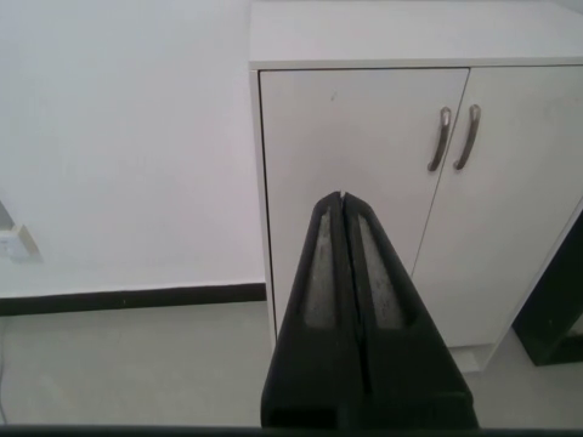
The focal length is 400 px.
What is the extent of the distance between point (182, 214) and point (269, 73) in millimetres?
511

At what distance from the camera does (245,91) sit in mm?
673

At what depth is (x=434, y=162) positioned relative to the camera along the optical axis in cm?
48.0

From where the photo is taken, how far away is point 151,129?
713 mm

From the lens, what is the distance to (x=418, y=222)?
0.560 meters

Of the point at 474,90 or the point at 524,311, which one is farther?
the point at 524,311

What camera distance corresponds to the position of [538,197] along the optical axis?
54.1cm

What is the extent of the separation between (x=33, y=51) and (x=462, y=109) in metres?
0.628

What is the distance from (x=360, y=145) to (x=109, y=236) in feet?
2.077

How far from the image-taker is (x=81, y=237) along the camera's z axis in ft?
2.835

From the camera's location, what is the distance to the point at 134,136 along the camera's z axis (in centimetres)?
72.0

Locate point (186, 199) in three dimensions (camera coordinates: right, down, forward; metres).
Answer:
(-0.213, -0.038, 0.816)

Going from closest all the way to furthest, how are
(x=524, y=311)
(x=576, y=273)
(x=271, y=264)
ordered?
(x=271, y=264)
(x=576, y=273)
(x=524, y=311)

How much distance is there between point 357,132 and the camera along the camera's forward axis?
45.0 centimetres

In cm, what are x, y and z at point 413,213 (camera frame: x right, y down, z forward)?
(17.0, -0.8, 54.6)

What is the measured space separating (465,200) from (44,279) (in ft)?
3.043

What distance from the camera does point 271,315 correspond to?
66.1 cm

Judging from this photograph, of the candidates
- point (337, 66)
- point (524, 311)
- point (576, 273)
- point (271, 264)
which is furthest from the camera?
point (524, 311)

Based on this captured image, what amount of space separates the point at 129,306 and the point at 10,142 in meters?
0.467

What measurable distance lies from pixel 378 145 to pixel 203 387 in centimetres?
68.6

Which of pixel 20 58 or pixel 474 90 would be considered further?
pixel 20 58

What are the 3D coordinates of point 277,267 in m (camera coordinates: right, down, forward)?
(-0.020, 0.072, 0.584)
